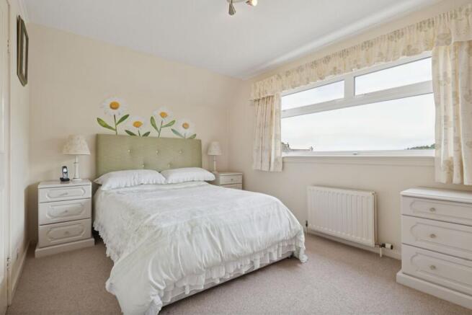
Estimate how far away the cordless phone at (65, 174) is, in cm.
225.0
